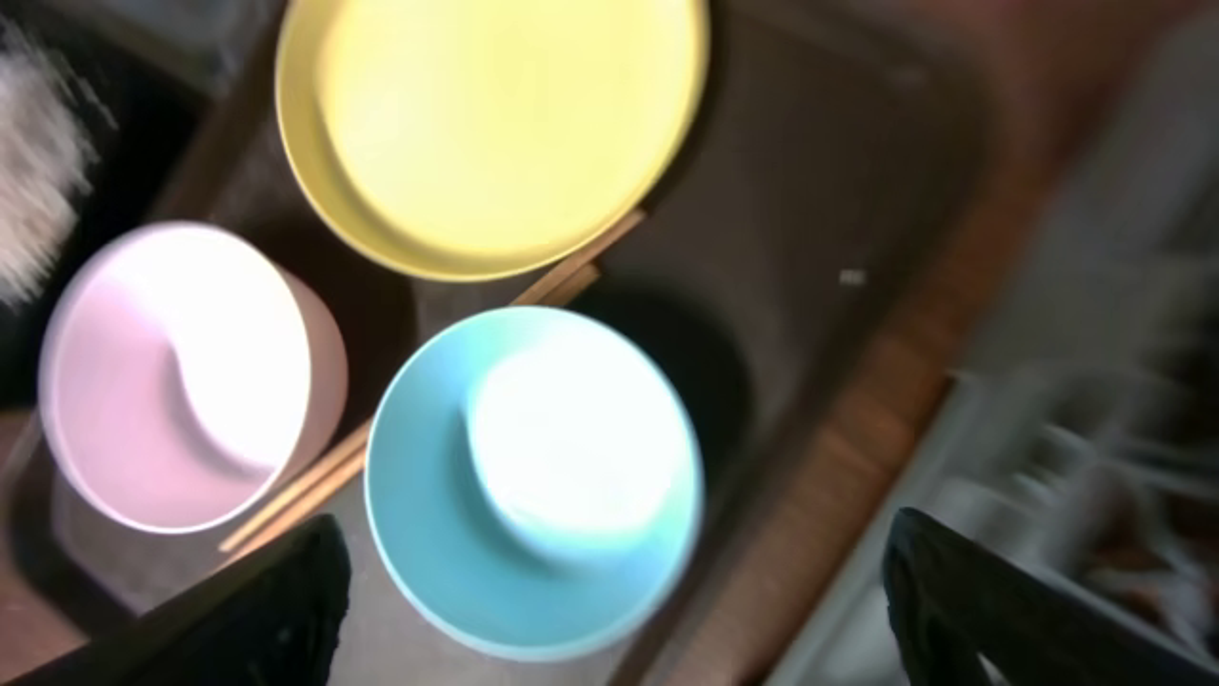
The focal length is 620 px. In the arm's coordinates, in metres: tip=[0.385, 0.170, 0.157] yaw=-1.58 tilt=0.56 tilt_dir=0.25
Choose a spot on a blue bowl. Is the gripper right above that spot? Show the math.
Blue bowl: at (530, 610)
Spot straight below the gripper: (662, 475)
Offset right in the picture ≈ -0.050 m
Offset up in the picture ≈ -0.051 m
Picture right, in the arm's axes = (cos(yaw), sin(yaw)) = (cos(-1.58), sin(-1.58)) = (-0.009, -1.000)
Picture up, in the arm's axes = (-sin(yaw), cos(yaw)) = (1.000, -0.009)
Move = offset right × picture right + offset up × picture up = -0.050 × (-0.009, -1.000) + (-0.051) × (1.000, -0.009) = (-0.051, 0.050) m
Goal = tip + move = (0.385, 0.170) + (-0.051, 0.050) = (0.334, 0.220) m
Length of the move = √((-0.051)² + 0.050²) = 0.071 m
Lined up (within 0.02 m)? 0.071 ≥ 0.02, so no
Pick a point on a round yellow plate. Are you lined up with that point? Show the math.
Round yellow plate: at (484, 115)
Spot straight below the gripper: (662, 475)
Offset right in the picture ≈ -0.080 m
Offset up in the picture ≈ 0.156 m
Picture right, in the arm's axes = (cos(yaw), sin(yaw)) = (cos(-1.58), sin(-1.58)) = (-0.009, -1.000)
Picture up, in the arm's axes = (-sin(yaw), cos(yaw)) = (1.000, -0.009)
Move = offset right × picture right + offset up × picture up = -0.080 × (-0.009, -1.000) + 0.156 × (1.000, -0.009) = (0.157, 0.079) m
Goal = tip + move = (0.385, 0.170) + (0.157, 0.079) = (0.542, 0.249) m
Length of the move = √(0.157² + 0.079²) = 0.176 m
Lined up (within 0.02 m)? 0.176 ≥ 0.02, so no
